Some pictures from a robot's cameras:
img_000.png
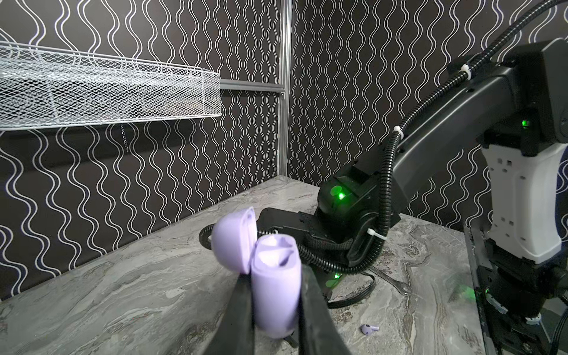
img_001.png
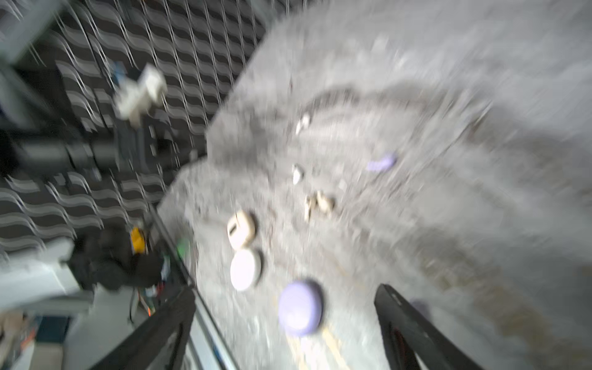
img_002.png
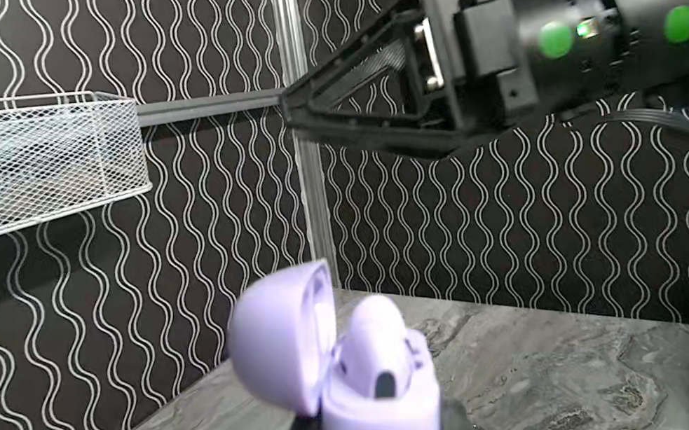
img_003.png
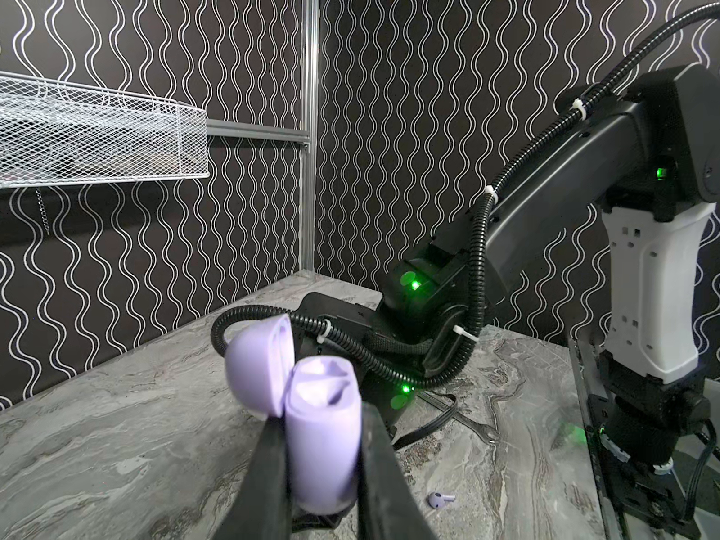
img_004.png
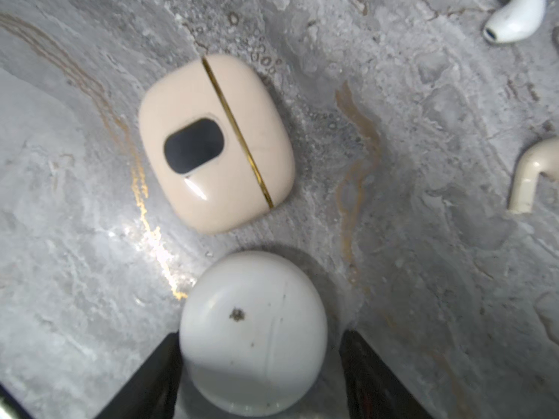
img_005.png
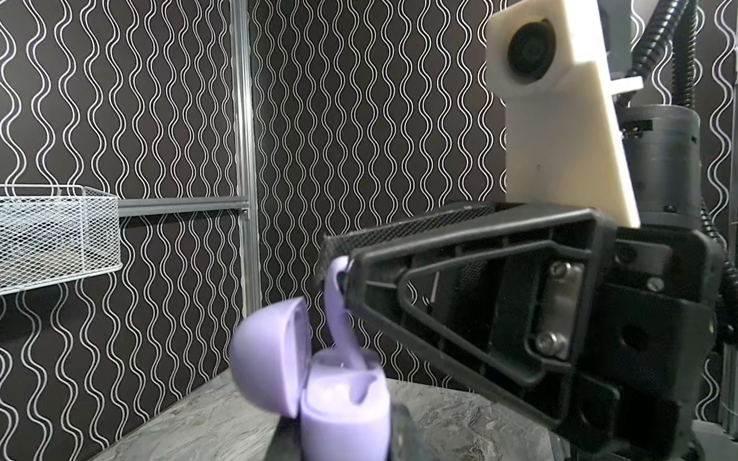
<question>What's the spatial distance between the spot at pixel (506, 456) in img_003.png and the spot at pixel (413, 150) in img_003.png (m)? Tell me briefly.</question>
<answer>That's roughly 0.626 meters.</answer>
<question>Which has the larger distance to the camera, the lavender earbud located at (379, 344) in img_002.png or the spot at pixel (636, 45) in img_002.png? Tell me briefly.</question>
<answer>The spot at pixel (636, 45) in img_002.png.</answer>
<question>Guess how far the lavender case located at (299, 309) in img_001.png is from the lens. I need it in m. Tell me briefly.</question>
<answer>Looks like 0.219 meters.</answer>
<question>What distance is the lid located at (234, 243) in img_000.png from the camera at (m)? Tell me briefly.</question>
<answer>Approximately 0.079 meters.</answer>
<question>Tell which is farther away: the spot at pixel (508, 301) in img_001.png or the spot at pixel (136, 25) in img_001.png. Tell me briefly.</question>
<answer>The spot at pixel (136, 25) in img_001.png lies farther out.</answer>
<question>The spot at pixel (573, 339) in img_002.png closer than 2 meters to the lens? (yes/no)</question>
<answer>yes</answer>
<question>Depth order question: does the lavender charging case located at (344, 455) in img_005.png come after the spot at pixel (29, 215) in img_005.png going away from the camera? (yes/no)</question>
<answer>no</answer>
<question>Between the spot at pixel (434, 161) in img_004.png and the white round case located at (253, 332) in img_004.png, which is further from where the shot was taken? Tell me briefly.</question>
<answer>The spot at pixel (434, 161) in img_004.png, it's more distant.</answer>
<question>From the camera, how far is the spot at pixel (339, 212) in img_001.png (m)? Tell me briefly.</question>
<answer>Maybe 0.255 meters.</answer>
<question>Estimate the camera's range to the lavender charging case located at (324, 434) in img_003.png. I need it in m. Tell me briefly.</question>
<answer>The depth is 0.074 meters.</answer>
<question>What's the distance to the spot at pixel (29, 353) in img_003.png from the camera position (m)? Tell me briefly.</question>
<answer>Looks like 0.432 meters.</answer>
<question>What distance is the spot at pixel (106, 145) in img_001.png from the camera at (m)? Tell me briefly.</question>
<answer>Approximately 0.262 meters.</answer>
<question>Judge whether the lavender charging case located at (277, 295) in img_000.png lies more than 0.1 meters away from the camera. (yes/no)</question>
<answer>no</answer>
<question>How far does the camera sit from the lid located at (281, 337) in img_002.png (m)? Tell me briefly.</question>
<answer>Approximately 0.083 meters.</answer>
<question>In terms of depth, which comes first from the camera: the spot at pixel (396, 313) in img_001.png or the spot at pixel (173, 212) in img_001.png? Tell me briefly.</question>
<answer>Should be the spot at pixel (396, 313) in img_001.png.</answer>
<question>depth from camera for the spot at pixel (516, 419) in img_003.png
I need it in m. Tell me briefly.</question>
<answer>The depth is 0.502 meters.</answer>
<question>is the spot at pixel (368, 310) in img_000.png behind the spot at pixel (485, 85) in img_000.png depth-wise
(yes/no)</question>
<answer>yes</answer>
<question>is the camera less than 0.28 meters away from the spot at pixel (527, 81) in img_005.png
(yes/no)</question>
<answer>yes</answer>
